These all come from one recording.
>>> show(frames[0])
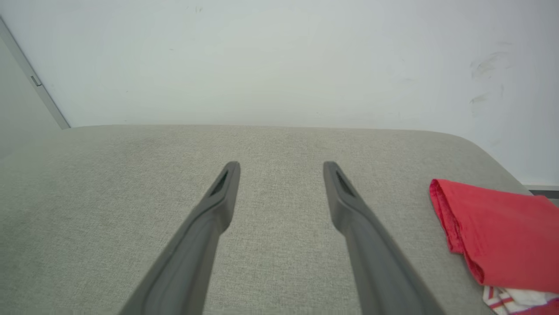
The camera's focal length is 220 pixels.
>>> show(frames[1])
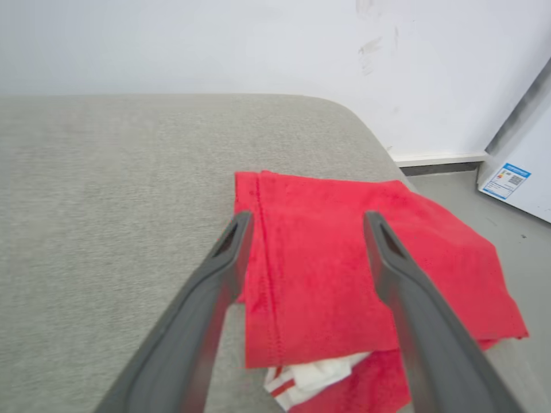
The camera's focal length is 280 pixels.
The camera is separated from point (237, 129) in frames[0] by 506mm.
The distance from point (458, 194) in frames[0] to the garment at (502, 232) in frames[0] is 57mm.
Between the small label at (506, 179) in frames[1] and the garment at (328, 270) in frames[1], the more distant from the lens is the small label.
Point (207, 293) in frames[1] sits 76mm from the camera.
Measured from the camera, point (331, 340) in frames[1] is 160mm away.
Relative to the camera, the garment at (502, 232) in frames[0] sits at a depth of 228mm.
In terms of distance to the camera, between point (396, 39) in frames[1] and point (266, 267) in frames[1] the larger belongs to point (396, 39) in frames[1].
